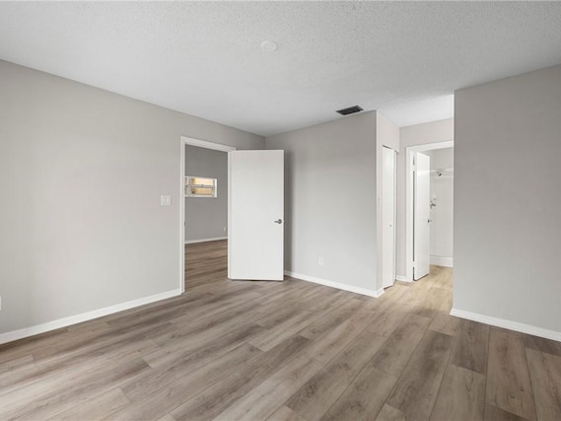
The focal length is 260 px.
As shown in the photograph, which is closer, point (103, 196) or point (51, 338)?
point (51, 338)

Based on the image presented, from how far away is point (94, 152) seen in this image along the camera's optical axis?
106 inches

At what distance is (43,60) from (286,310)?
3352 mm

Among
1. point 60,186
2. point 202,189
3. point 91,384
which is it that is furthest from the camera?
point 202,189

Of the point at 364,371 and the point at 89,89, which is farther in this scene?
the point at 89,89

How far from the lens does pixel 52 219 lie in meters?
2.44

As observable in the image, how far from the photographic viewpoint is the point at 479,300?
8.84 feet

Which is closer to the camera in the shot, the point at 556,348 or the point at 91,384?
the point at 91,384

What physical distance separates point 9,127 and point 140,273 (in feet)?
6.11

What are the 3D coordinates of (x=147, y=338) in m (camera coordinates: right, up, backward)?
(-1.21, -1.16, -2.29)

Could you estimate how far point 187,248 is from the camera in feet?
21.9

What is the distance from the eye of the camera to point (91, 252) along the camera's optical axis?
2678mm

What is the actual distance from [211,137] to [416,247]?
3.67 metres

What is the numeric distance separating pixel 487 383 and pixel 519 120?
7.64 feet

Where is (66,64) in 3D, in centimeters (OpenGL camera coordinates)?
(-193, 131, -227)

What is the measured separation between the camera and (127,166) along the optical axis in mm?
2942

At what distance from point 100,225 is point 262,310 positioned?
2.03 meters

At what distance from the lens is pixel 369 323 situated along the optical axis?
2626 mm

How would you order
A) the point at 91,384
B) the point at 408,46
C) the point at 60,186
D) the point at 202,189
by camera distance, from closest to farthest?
the point at 91,384 < the point at 408,46 < the point at 60,186 < the point at 202,189

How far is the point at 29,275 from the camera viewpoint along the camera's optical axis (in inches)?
91.0

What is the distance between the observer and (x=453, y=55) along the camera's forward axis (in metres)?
2.16

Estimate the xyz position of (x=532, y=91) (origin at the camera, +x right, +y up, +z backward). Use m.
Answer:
(2.35, 1.11, -2.43)

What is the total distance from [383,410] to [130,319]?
97.5 inches
